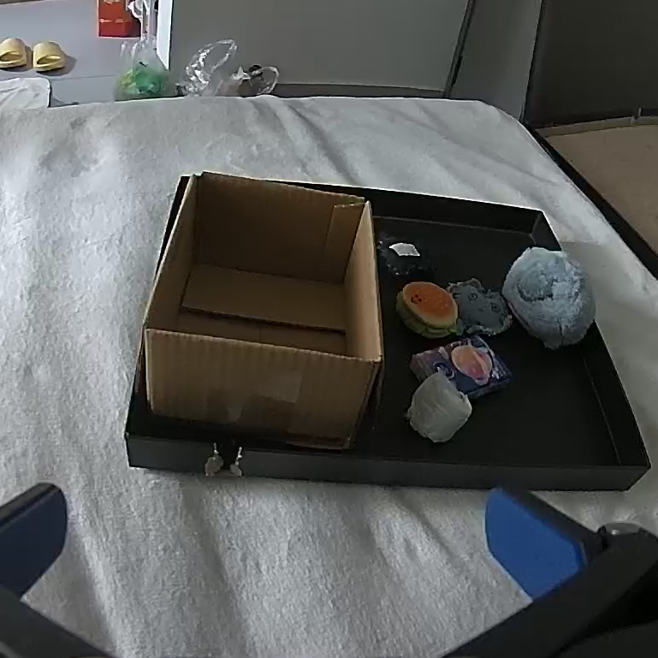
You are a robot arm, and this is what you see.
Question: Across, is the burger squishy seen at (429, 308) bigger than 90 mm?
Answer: No

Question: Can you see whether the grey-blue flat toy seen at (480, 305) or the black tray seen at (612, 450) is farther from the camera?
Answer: The grey-blue flat toy

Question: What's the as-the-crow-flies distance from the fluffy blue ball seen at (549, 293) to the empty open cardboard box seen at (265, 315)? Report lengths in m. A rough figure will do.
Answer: 0.26 m

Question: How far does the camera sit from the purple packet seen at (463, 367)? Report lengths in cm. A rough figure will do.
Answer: 51 cm

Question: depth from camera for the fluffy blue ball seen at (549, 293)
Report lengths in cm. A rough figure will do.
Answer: 54 cm

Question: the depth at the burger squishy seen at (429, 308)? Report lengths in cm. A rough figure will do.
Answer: 55 cm

